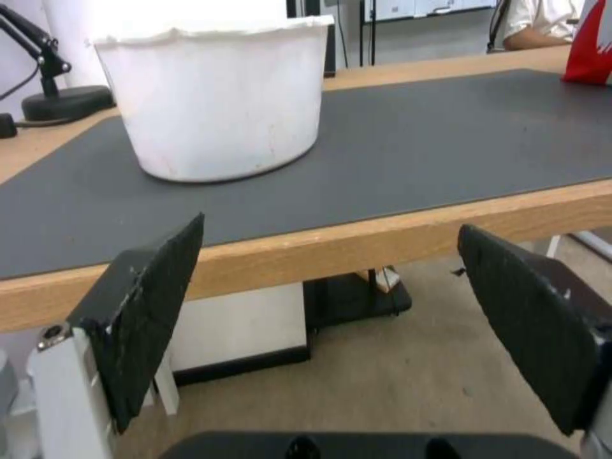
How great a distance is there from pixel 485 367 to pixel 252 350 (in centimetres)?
83.8

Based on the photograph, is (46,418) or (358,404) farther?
(358,404)

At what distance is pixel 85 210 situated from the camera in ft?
0.901

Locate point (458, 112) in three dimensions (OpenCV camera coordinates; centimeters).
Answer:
(20.7, -12.1, 41.7)

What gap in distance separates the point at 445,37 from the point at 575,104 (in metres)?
2.984

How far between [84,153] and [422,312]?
1239 millimetres

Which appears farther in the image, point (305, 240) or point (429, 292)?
point (429, 292)

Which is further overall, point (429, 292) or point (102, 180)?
point (429, 292)

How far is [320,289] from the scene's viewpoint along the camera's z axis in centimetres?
132.8

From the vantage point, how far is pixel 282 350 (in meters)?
1.153

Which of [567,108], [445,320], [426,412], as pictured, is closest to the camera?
[567,108]

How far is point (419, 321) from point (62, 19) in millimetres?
1335

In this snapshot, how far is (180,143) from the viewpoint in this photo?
10.49 inches

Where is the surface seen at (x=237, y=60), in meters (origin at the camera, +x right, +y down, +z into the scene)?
(-0.054, -0.101, 0.243)

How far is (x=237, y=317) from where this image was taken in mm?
1084

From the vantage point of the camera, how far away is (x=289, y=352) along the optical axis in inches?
45.22

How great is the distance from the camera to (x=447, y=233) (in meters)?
0.239

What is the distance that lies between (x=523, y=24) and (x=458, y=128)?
188.3 cm

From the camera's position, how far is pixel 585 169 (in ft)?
0.880

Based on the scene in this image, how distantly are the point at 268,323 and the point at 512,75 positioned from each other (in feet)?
2.885

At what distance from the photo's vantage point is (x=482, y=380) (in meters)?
1.054

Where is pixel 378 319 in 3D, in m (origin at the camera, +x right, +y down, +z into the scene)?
(0.301, 0.275, 1.283)

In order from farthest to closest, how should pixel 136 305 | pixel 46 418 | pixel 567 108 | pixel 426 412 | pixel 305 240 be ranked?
pixel 426 412, pixel 567 108, pixel 305 240, pixel 136 305, pixel 46 418
